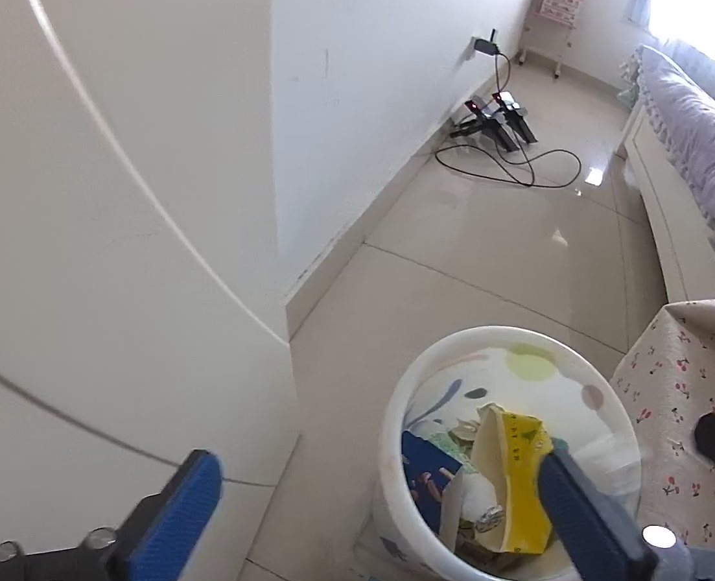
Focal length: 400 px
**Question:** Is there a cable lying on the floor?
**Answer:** Yes, a black cable is lying on the floor near the wall.

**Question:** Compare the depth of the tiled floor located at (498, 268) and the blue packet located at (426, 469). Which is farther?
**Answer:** the tiled floor

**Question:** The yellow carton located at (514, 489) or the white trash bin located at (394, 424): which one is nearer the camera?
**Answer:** the white trash bin

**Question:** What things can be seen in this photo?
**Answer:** There is a trash bin with rubbish in it, a bed, black devices with cables, a cherry-patterned cloth, a white wall, a tiled floor and the gripper's fingers.

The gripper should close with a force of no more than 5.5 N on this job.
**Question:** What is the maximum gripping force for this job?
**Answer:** 5.5 N

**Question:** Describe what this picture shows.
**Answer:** A gripper is positioned over a round white bin of trash in a room with a shiny tiled floor, a bed on the right and some black devices with cables by the wall.

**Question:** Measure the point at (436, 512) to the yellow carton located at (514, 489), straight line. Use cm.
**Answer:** ~7.2cm

